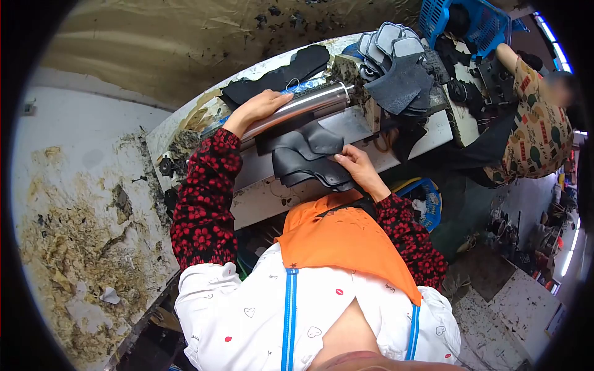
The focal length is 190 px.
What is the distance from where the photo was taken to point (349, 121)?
43.1 centimetres

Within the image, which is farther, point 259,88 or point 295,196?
point 295,196

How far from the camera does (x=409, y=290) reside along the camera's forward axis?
0.196 metres

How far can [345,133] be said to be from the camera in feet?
1.425

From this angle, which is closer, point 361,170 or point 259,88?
point 361,170

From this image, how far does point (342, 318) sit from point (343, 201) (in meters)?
0.344

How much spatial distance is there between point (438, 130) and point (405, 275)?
2.114 ft

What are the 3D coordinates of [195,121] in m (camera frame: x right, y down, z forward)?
(-0.379, -0.232, 0.562)

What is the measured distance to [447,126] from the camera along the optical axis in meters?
0.579

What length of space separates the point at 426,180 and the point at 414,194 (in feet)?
0.513

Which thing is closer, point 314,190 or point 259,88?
point 259,88

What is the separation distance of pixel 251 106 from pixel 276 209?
1.248 feet

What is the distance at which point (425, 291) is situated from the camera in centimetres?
22.8

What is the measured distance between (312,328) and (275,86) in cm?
59.2

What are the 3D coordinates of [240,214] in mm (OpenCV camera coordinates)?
(-221, 95, 642)

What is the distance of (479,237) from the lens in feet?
4.697

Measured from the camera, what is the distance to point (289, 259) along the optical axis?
0.227m

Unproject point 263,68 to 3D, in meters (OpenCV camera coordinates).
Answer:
(-0.132, -0.400, 0.541)

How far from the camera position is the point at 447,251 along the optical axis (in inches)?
55.53

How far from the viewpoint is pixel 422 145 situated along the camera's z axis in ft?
1.969

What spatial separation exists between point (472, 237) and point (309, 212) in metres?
2.121
